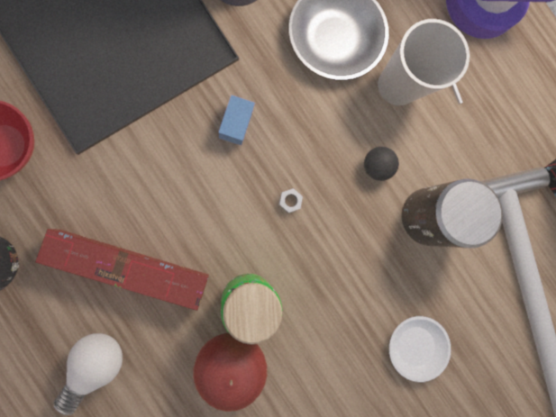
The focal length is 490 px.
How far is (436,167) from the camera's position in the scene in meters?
0.630

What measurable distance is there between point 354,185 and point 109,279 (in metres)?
0.313

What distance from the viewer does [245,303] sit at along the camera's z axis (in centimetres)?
48.7

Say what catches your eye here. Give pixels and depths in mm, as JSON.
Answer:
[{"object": "hammer", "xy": [537, 296], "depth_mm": 609}, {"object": "cup", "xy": [426, 60], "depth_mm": 591}, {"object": "can", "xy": [452, 214], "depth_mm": 514}]

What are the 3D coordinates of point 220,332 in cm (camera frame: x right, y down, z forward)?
(-6.9, 14.9, 58.9)

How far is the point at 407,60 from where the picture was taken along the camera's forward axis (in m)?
0.610

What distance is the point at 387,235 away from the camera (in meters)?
0.618

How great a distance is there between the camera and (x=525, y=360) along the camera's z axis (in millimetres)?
629

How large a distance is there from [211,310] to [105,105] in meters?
0.279

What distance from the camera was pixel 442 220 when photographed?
0.513m

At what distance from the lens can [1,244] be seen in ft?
1.759

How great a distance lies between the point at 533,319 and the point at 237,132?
1.417ft

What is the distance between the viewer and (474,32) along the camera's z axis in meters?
0.632

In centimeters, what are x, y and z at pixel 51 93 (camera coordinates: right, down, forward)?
(-27.3, -13.9, 57.8)
